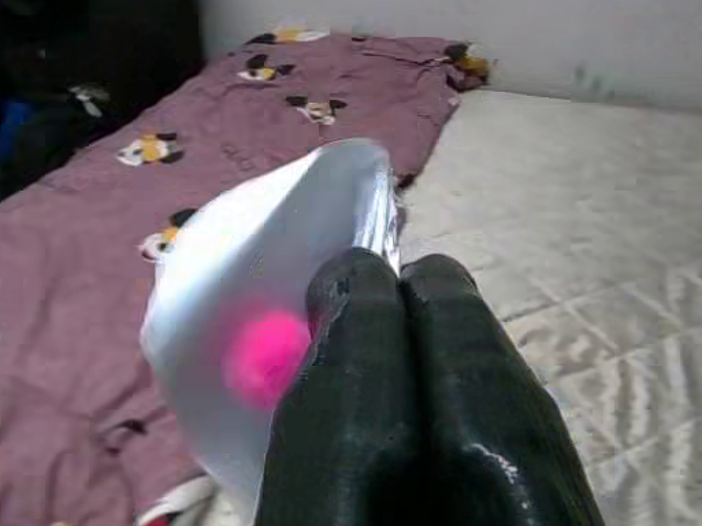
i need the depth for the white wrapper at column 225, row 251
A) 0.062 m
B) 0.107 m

B) 0.107 m

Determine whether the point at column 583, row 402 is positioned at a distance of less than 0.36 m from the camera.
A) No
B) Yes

A) No

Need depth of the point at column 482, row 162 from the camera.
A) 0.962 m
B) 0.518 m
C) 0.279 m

A) 0.962 m

